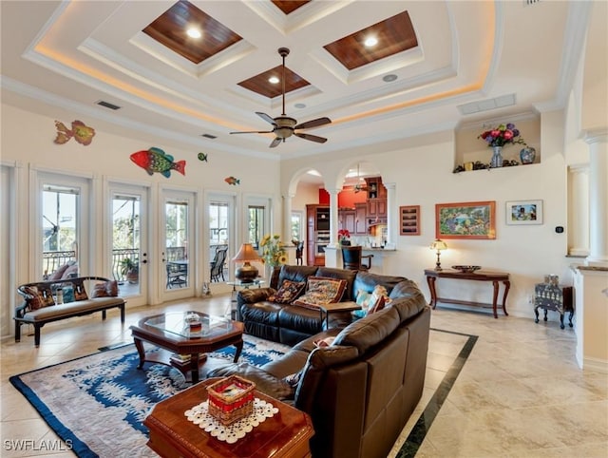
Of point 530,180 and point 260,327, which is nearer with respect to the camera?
point 260,327

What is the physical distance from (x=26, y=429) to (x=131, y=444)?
2.71 ft

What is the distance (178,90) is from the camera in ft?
15.6

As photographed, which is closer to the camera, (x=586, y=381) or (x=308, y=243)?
(x=586, y=381)

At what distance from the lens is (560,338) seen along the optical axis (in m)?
4.11

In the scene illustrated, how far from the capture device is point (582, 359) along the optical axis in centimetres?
326

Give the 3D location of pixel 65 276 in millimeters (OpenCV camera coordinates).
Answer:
(-3543, 697, 4840)

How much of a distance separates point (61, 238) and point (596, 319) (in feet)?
22.1

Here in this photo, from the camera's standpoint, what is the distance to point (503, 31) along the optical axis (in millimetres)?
3131

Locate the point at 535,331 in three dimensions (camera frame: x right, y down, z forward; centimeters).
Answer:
(313, 138, 441)

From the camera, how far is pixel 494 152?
5.41 metres

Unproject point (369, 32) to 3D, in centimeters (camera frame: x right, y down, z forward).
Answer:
(71, -215, 357)

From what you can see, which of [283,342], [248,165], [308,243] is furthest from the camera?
[308,243]

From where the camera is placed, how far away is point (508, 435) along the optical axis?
2246 mm

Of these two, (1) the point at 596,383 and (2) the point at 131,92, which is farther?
(2) the point at 131,92

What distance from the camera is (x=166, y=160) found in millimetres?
6070

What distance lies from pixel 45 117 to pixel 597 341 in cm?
714

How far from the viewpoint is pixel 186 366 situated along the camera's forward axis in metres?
2.97

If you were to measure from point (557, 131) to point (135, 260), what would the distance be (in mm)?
7112

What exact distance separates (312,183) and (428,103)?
23.2 ft

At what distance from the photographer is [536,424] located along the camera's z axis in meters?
2.36

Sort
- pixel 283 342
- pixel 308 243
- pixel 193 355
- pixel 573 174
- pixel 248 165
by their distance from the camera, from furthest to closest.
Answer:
pixel 308 243 > pixel 248 165 > pixel 573 174 > pixel 283 342 > pixel 193 355

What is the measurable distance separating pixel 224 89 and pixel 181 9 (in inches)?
65.9
